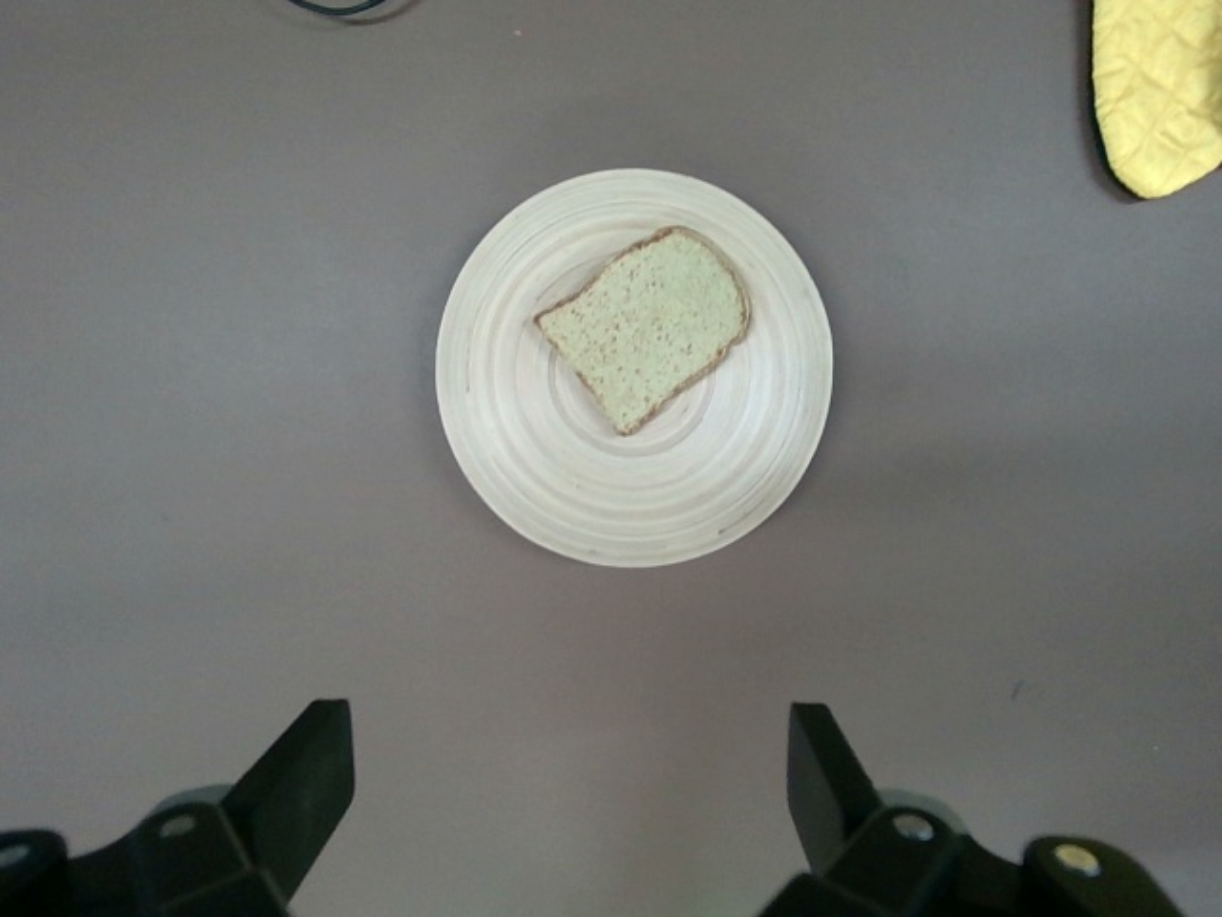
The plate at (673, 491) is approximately 304 mm in width.
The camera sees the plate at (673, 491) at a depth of 601 mm.
